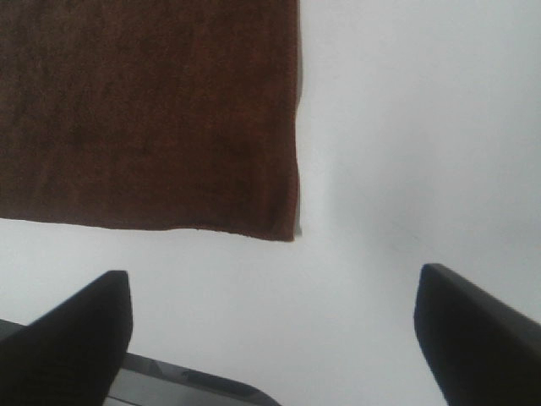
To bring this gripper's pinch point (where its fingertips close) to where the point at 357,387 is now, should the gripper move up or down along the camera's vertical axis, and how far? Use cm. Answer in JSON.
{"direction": "down", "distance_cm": 7.3}

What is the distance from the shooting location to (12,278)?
0.291m

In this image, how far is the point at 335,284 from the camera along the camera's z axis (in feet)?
0.732

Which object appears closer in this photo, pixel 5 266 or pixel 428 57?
pixel 428 57

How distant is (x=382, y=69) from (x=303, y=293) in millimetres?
123

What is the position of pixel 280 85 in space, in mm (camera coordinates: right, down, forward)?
(5, -53, 219)

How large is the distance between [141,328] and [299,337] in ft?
0.329

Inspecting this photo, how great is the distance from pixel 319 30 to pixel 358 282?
130 millimetres

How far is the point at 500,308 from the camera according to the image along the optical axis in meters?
0.092

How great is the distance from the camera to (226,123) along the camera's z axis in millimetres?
229

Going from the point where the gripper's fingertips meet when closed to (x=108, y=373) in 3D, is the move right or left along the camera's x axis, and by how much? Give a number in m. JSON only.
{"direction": "left", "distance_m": 0.040}

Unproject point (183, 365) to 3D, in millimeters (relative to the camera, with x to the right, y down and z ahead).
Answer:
(-52, 106, 255)

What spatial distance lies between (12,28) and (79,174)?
0.339 ft

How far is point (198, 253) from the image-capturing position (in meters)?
0.246

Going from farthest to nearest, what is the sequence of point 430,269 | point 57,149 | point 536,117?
1. point 57,149
2. point 536,117
3. point 430,269

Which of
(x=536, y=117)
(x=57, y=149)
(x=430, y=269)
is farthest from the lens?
(x=57, y=149)

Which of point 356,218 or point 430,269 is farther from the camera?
point 356,218

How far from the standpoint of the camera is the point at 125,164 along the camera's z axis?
0.250m

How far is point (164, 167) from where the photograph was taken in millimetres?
242

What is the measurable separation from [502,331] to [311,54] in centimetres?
16.8

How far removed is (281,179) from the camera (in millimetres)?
223

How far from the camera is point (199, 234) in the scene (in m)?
0.245

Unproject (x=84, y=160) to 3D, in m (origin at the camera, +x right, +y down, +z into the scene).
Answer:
(-0.113, -0.017, 0.258)

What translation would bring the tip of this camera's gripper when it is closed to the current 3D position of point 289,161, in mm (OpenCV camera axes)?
(10, -46, 101)

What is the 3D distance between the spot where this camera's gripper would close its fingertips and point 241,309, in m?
0.127

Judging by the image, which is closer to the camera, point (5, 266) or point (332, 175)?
point (332, 175)

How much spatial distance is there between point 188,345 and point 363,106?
0.556 ft
